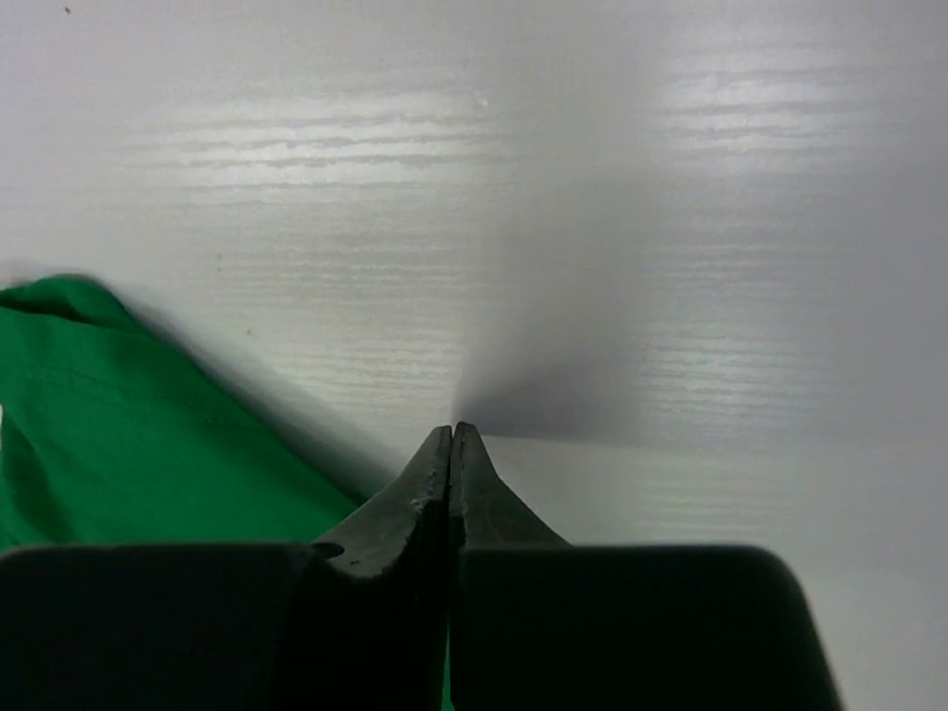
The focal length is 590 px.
- to reach the green cloth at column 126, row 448 do the jaws go right?
- nope
